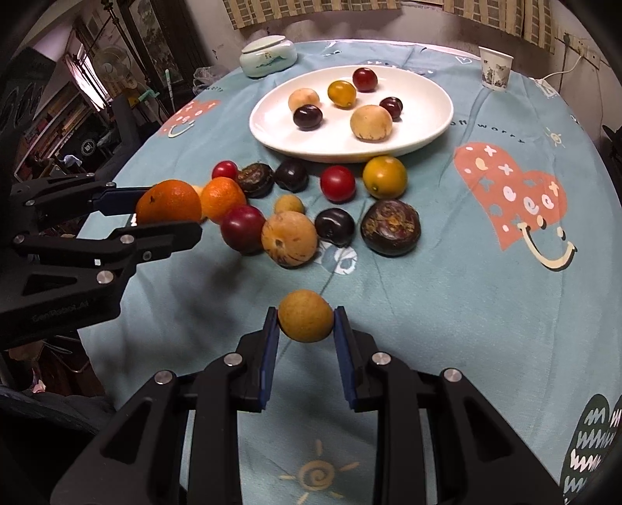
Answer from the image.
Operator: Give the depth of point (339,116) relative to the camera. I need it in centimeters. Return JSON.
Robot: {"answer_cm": 26.4}
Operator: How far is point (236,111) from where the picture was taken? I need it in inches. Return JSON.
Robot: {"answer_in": 13.8}
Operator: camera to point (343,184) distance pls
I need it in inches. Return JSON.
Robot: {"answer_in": 7.5}
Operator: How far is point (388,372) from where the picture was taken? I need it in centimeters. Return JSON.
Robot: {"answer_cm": 6.9}
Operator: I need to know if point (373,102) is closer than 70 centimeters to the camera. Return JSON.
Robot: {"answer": true}
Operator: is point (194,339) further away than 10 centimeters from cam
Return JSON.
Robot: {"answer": true}
